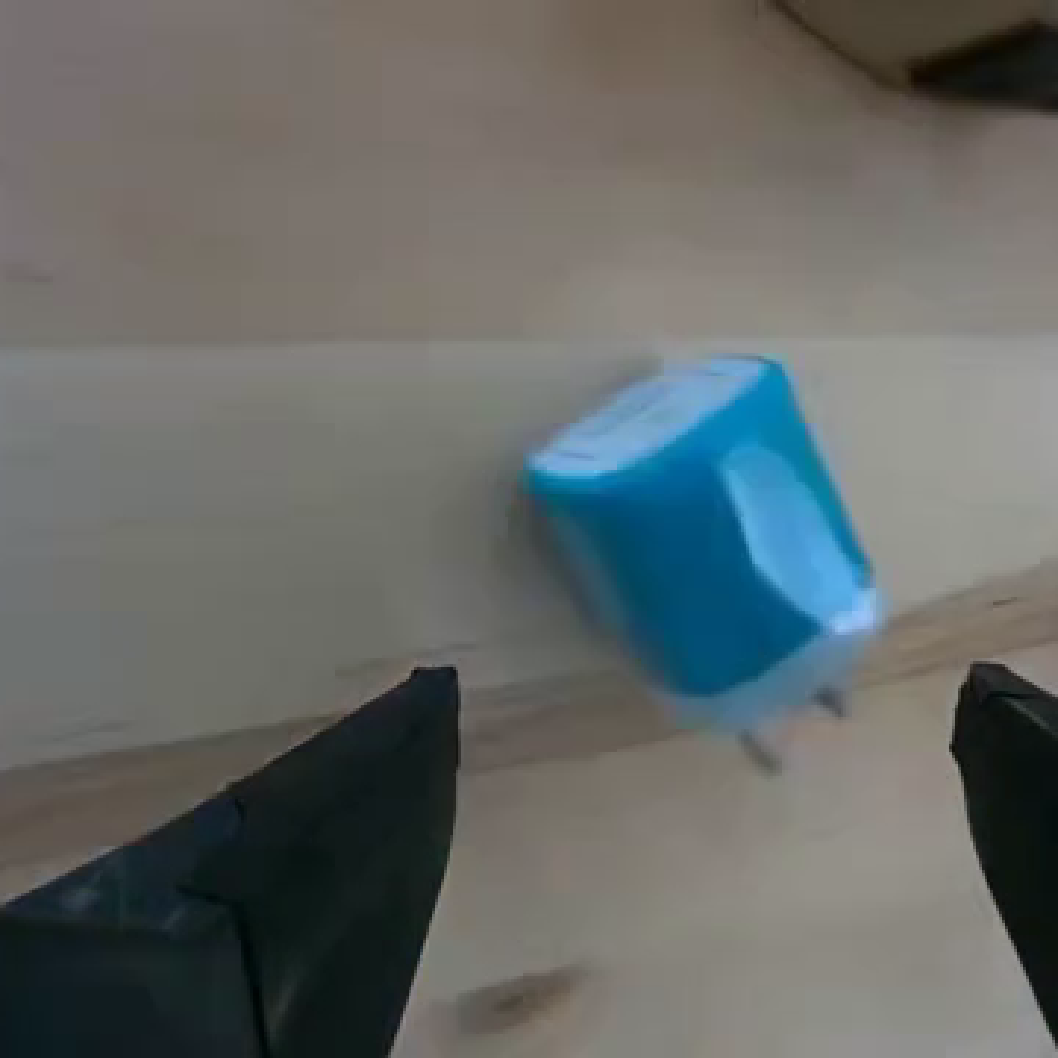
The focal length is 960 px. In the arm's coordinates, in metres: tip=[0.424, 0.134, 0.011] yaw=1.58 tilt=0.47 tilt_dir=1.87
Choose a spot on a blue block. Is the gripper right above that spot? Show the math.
Blue block: pixel (706, 530)
Spot straight below the gripper: (713, 704)
Offset right in the picture: about -0.006 m
Offset up in the picture: about 0.023 m
Picture right, in the arm's axes = (cos(yaw), sin(yaw)) = (cos(1.58), sin(1.58)) = (-0.009, 1.000)
Picture up, in the arm's axes = (-sin(yaw), cos(yaw)) = (-1.000, -0.009)
Move = offset right * picture right + offset up * picture up = -0.006 * (-0.009, 1.000) + 0.023 * (-1.000, -0.009) = (-0.023, -0.006) m
Goal = tip + move = (0.424, 0.134) + (-0.023, -0.006) = (0.401, 0.128) m
Length of the move = sqrt((-0.023)^2 + (-0.006)^2) = 0.024 m
Lined up (within 0.02 m)? 0.024 >= 0.02, so no
